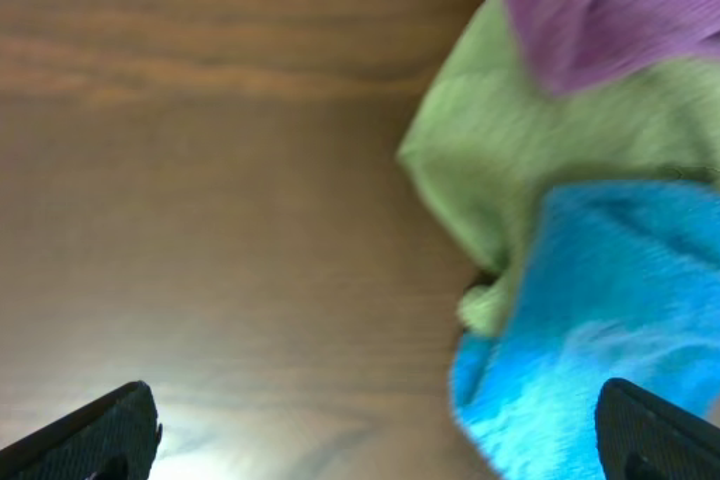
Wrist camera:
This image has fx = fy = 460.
How far do I shift left or right to line up with the green cloth @ (708,121)?
(A) left by 152 millimeters (B) right by 152 millimeters
(B)
How far ahead of the fingertips is the green cloth @ (708,121), measured along the gripper's pointing direction?
(A) 138 millimeters (B) 271 millimeters
(A)
How far do you have to raise or lower the gripper, in its own frame, to point straight at the green cloth @ (708,121)?
(A) down by 40 millimeters (B) up by 40 millimeters
(B)
